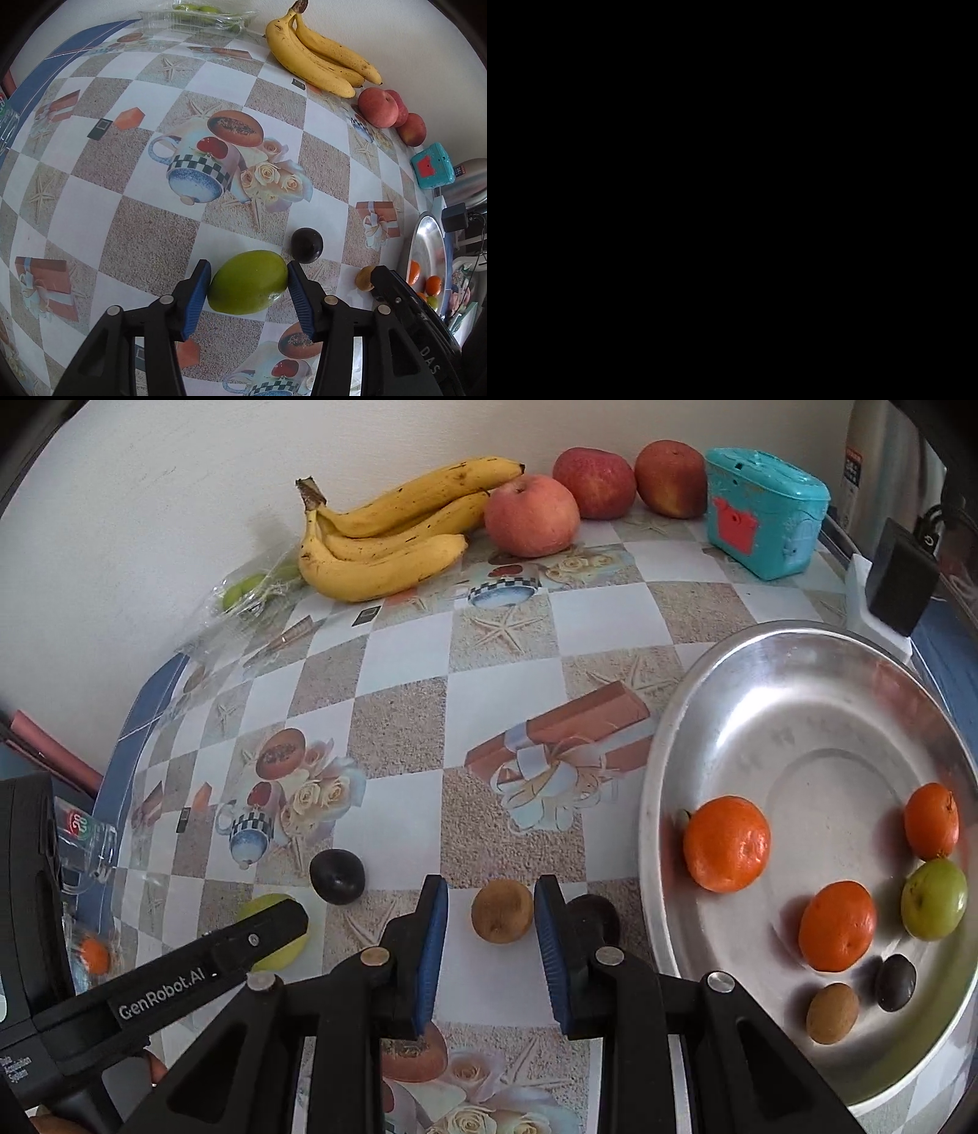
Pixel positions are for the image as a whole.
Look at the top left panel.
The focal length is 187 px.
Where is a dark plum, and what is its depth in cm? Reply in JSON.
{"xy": [306, 245], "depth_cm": 12.8}
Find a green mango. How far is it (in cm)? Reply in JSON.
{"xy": [248, 286], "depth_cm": 10.1}
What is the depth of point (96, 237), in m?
0.106
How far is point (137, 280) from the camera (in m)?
0.109
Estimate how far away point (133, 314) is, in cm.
6.7
